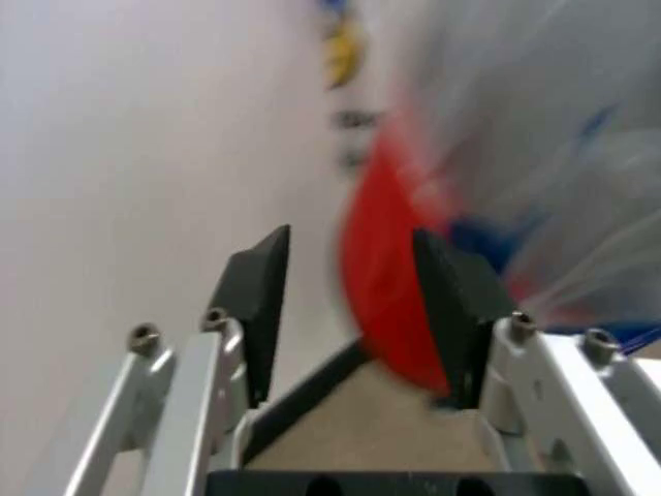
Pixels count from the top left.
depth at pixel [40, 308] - 0.32 m
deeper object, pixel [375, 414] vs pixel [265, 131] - pixel [375, 414]
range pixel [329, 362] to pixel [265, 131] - 0.31 m
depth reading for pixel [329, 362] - 0.58 m
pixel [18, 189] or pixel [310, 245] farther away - pixel [310, 245]
